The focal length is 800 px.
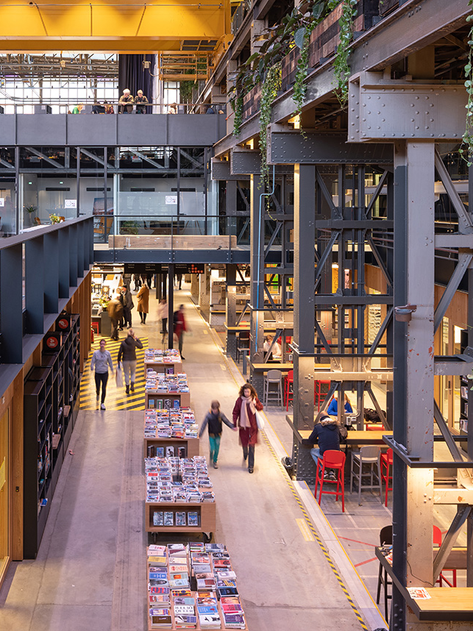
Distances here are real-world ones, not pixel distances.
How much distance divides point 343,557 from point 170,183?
19.2 meters

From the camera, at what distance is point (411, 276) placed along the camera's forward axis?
277 inches

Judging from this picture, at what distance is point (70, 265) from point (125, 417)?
199 inches

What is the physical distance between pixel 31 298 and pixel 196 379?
13140 millimetres

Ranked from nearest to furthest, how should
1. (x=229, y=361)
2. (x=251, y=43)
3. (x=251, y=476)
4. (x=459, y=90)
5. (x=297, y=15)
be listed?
(x=459, y=90)
(x=297, y=15)
(x=251, y=476)
(x=251, y=43)
(x=229, y=361)

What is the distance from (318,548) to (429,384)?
4.30 metres

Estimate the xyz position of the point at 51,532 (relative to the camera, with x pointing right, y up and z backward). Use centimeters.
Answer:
(-253, -295, -1132)

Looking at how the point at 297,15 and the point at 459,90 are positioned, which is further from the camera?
the point at 297,15

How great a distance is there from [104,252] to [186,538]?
1482 centimetres

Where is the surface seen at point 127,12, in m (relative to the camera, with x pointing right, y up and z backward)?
(-2.87, 7.94, -20.63)

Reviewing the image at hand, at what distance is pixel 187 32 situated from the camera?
20.9 metres

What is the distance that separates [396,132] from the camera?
6.76 meters

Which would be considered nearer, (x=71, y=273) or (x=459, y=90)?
(x=459, y=90)

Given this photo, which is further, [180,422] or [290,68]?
[180,422]

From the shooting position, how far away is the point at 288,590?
9345 mm

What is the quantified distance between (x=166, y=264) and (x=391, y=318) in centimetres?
1328

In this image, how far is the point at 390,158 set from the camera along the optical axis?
1251 centimetres

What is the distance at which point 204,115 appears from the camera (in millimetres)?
27022

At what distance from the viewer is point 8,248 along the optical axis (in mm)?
6640

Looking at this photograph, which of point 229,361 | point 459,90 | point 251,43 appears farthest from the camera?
point 229,361

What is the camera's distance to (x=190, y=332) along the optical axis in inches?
1174

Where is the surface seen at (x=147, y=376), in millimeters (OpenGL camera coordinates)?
(-1905, -1292, -17433)

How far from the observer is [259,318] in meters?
19.7
